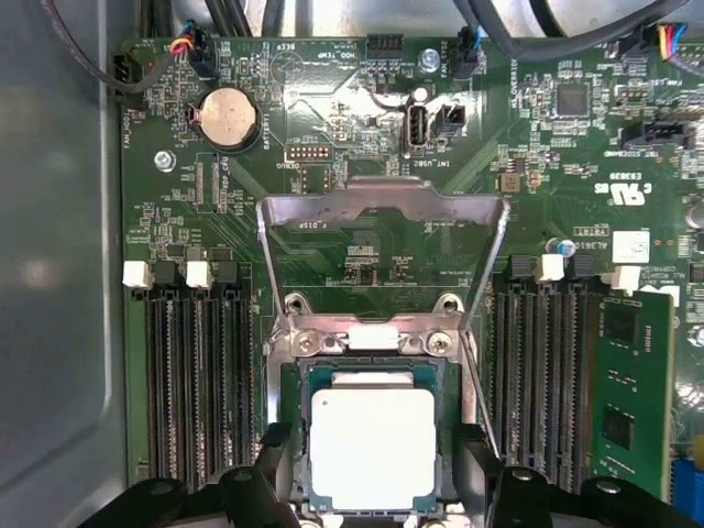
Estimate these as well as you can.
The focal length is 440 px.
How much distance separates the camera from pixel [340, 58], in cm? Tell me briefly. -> The camera sees pixel [340, 58] at a depth of 15.5 centimetres.
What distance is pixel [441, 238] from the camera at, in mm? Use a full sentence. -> Seen from the camera, pixel [441, 238] lies at a depth of 157 millimetres.
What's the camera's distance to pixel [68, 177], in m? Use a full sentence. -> From the viewpoint of this photo, pixel [68, 177] is 0.132 metres away.
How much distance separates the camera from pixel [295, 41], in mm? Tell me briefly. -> The distance from the camera to pixel [295, 41] is 155 millimetres.
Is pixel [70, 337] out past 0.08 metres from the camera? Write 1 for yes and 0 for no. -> 1
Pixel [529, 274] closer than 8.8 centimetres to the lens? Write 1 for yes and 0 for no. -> 0
